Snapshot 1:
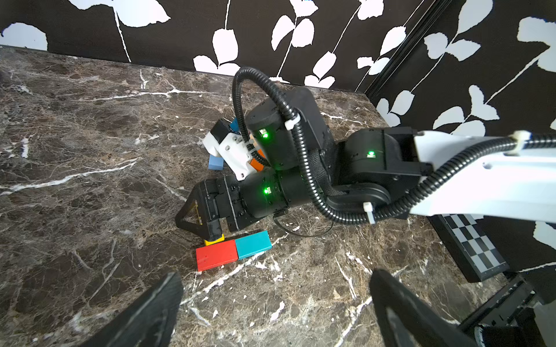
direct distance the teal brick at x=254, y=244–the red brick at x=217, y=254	0.061 metres
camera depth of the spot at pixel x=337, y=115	0.680 metres
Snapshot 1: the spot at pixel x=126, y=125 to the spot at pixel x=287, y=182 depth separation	0.164 metres
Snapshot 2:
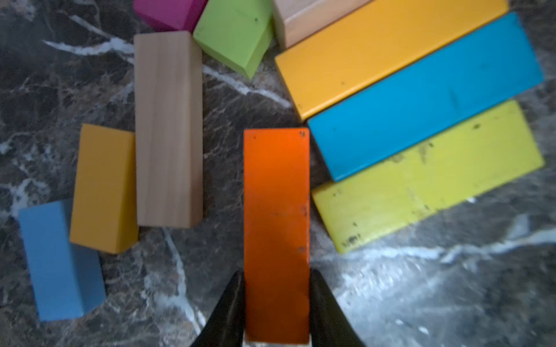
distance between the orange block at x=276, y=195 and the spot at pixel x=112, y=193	0.085 metres
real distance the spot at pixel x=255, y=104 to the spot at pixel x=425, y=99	0.077 metres
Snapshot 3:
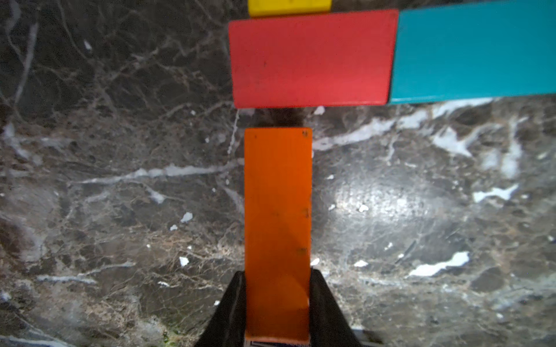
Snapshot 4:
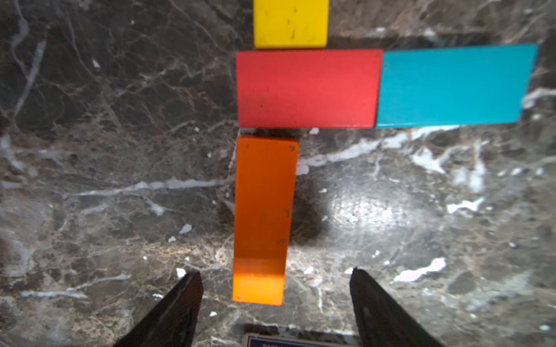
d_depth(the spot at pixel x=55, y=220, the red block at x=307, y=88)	0.037 metres
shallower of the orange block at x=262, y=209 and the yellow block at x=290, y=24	the yellow block
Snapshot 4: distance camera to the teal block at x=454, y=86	0.080 metres
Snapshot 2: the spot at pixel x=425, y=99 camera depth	0.081 metres
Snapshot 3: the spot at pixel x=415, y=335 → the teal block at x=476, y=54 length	0.149 metres
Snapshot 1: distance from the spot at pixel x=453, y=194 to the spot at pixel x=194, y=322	0.321 metres
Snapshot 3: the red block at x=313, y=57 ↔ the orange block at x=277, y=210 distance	0.058 metres
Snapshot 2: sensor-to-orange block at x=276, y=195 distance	0.085 metres
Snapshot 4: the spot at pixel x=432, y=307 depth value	0.126 metres
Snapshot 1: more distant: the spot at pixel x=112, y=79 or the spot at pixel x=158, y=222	the spot at pixel x=112, y=79
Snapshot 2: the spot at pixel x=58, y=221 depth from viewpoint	0.104 metres
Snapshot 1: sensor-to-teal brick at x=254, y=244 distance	0.326 metres
